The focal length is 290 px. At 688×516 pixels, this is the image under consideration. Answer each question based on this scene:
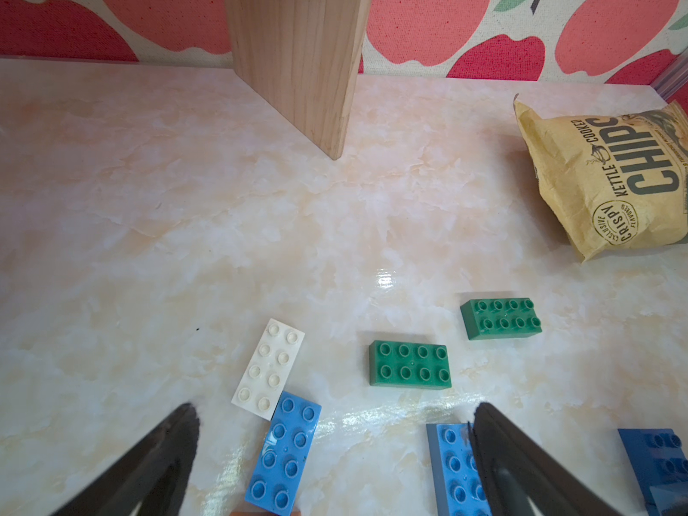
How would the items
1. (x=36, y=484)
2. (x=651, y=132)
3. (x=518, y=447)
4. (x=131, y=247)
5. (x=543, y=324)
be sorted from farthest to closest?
(x=651, y=132)
(x=543, y=324)
(x=131, y=247)
(x=36, y=484)
(x=518, y=447)

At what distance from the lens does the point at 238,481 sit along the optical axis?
0.204 metres

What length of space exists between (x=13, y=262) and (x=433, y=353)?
0.370m

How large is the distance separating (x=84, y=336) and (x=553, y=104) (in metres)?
0.688

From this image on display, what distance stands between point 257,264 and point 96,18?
15.55 inches

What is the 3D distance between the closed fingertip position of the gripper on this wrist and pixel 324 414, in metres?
0.152

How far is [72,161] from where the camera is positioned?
0.980ft

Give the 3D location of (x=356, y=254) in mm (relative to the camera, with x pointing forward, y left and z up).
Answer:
(301, -13, 4)

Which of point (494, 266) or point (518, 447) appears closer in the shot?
point (518, 447)

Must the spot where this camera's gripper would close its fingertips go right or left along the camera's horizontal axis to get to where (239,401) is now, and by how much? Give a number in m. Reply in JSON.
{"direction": "left", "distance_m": 0.074}

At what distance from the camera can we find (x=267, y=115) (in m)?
0.374

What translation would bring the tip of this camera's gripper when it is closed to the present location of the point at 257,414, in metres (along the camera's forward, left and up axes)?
(0.111, 0.060, -0.056)

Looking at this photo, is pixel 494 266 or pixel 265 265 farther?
pixel 494 266

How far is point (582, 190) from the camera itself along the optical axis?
316 mm

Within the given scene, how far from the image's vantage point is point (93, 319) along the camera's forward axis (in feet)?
0.772

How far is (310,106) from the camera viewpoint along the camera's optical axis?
32.8 cm

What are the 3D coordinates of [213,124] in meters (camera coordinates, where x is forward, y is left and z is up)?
(0.352, 0.163, 0.155)

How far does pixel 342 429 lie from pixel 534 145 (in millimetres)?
369

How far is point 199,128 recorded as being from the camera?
1.136ft

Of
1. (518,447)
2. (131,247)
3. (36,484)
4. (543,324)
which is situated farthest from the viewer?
(543,324)

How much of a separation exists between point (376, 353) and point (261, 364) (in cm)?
9.2

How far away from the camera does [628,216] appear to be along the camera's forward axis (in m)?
0.300

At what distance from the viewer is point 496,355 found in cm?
27.5

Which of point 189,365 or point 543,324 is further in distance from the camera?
point 543,324

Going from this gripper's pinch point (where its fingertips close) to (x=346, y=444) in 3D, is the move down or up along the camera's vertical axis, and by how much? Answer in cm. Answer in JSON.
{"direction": "down", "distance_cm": 8.6}

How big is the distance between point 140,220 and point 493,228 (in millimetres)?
383

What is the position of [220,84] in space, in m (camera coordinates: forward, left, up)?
(0.388, 0.170, 0.223)
